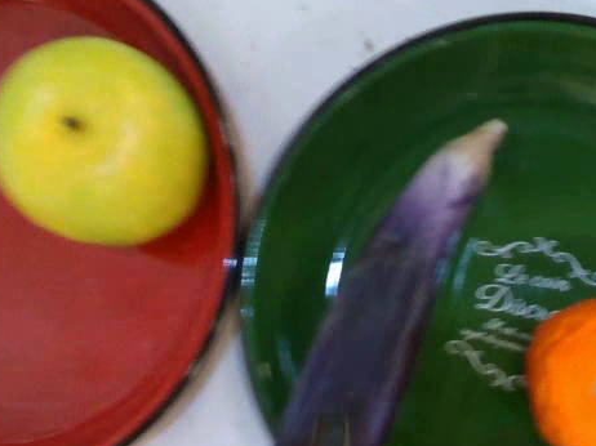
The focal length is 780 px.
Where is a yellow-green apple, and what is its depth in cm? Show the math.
Location: (94, 137)
Endpoints: (95, 36), (95, 242)
Apparent span = 242 - 36 = 206 px
Actual span ≈ 8.3 cm
Distance = focal length · actual span / apparent span = 780 · 8.3 / 206 = 31.4 cm
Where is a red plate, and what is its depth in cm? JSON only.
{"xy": [79, 364], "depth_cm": 37.5}
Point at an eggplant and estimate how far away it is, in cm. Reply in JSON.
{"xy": [387, 325], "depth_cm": 28.9}
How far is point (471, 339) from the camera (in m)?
0.33
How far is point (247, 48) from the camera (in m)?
0.36
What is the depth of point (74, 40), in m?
0.32
